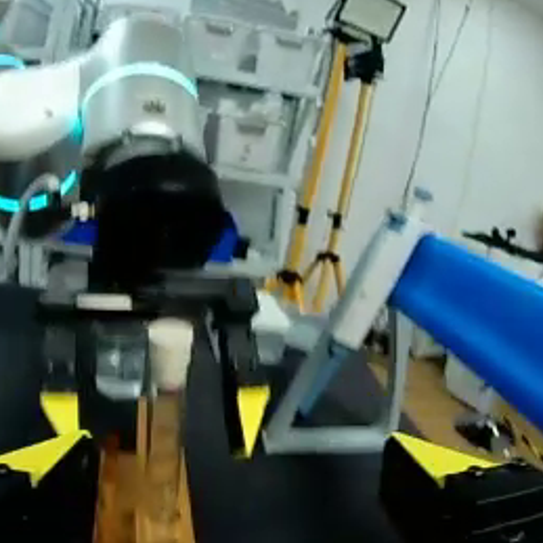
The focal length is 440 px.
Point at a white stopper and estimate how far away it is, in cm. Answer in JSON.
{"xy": [170, 336], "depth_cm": 20.6}
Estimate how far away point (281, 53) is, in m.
1.723
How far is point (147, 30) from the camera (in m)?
0.341
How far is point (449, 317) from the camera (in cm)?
28.3
